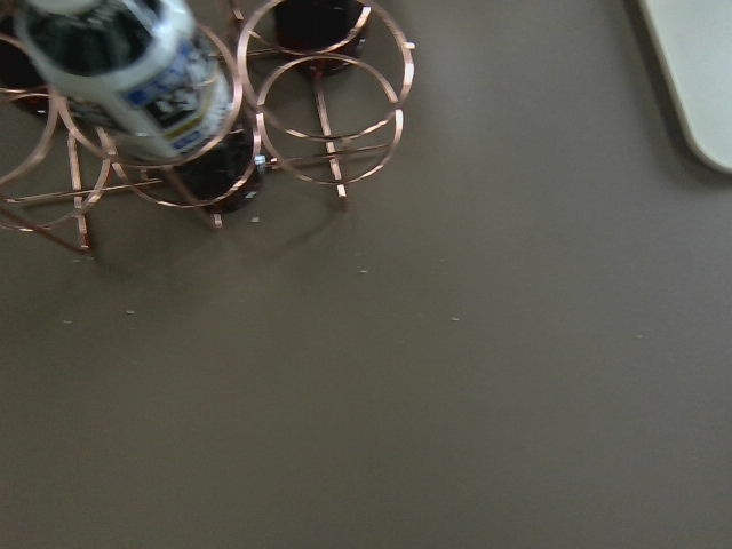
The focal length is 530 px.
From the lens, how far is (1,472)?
0.322 m

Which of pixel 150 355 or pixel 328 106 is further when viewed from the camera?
pixel 328 106

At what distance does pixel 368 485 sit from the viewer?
0.335m

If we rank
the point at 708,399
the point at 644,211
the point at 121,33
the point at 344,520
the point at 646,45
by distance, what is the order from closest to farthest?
the point at 121,33 < the point at 344,520 < the point at 708,399 < the point at 644,211 < the point at 646,45

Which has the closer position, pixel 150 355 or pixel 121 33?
pixel 121 33

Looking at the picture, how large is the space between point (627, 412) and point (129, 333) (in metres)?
0.332

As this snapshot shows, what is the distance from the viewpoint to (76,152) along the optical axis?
1.196ft

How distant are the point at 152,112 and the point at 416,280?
204 mm

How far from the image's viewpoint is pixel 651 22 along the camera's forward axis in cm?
41.8

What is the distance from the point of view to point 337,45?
14.74 inches

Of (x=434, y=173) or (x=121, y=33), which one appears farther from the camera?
(x=434, y=173)

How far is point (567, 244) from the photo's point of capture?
0.378 m

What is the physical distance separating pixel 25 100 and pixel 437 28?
11.72 inches

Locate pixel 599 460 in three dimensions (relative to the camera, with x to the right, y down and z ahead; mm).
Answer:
(153, 120, 348)

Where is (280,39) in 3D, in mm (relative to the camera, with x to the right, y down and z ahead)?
(-61, -171, 381)

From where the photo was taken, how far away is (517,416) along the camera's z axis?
13.79 inches

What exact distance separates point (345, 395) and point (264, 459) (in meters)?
0.064

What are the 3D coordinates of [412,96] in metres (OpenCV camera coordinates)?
(0.034, -0.134, 0.393)

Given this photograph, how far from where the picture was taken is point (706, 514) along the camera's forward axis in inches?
13.59

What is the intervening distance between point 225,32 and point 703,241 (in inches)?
14.98

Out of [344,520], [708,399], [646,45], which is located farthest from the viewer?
[646,45]

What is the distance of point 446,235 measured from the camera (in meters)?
0.373

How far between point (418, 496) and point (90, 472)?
203 mm
